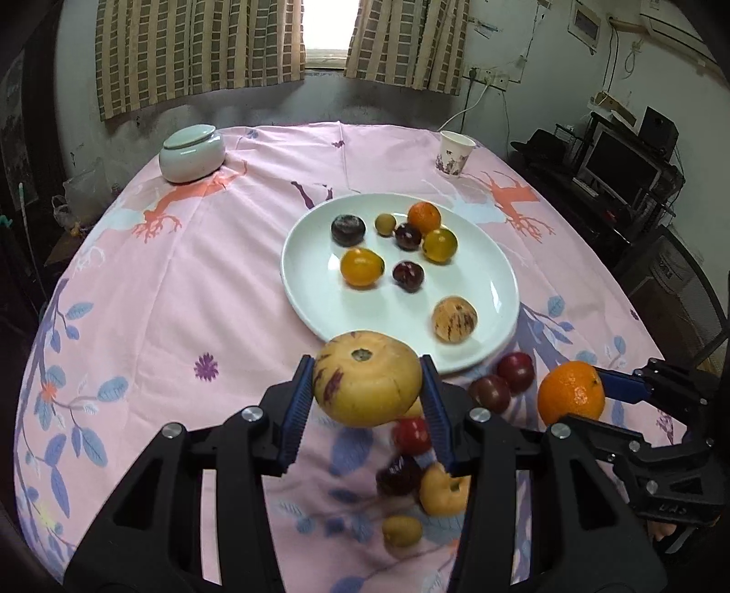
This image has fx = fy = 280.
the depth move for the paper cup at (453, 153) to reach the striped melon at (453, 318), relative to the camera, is closer
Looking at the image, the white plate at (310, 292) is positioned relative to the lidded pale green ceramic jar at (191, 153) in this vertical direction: down.
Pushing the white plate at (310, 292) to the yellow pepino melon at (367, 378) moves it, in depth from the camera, closer
